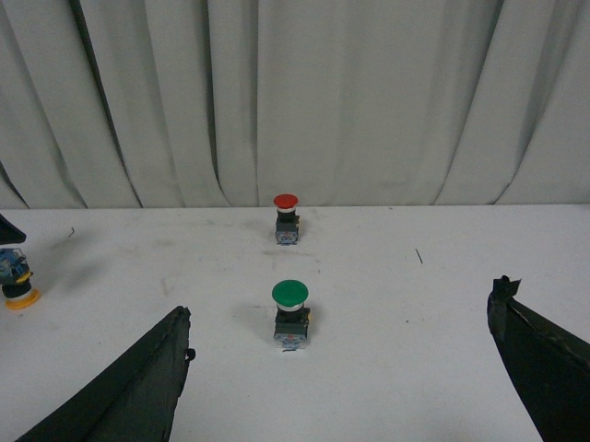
If you stretched a string from the point at <173, 41> straight to the point at <218, 286>, how long would it be? Around 357mm.
Which one is closer up, the point at <173, 41> or the point at <56, 335>? Pretty sure it's the point at <56, 335>.
Is the point at <528, 297> at less than 300mm from the camera? (yes/no) no
So how far away from us is the point at <218, 286> in this picture? Approximately 517mm.
